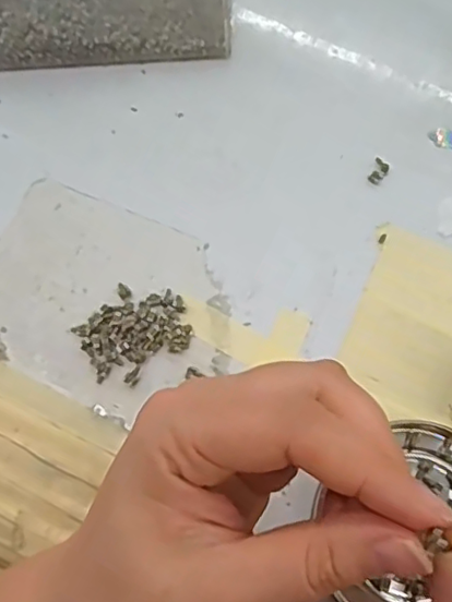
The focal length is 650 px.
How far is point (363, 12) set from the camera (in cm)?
33.9

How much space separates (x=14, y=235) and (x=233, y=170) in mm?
106

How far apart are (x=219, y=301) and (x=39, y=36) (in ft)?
0.51

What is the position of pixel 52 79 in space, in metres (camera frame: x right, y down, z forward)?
(-0.087, -0.112, 0.335)

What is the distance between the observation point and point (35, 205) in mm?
314

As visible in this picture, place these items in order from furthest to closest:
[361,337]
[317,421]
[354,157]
[354,157] > [361,337] > [317,421]

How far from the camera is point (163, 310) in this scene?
28.9 cm

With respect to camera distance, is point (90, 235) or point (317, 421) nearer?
point (317, 421)

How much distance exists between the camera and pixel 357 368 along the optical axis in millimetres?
276

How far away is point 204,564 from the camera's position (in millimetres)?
175

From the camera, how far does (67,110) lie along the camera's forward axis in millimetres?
329

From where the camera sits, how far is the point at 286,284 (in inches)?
11.45

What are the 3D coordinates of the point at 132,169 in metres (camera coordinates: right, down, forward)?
(-0.045, -0.064, 0.318)

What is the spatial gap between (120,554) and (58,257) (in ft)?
0.52

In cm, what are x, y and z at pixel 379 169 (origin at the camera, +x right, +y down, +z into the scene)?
(7.3, -6.3, 30.4)

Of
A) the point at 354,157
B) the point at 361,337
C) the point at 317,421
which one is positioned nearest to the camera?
the point at 317,421

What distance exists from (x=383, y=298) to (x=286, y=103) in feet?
0.37

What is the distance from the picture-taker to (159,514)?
0.591 ft

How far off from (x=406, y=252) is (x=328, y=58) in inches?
4.47

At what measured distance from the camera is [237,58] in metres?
0.33

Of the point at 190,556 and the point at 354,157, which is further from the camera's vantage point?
the point at 354,157

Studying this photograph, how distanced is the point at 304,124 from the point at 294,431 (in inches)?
7.68

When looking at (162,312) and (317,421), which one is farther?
(162,312)
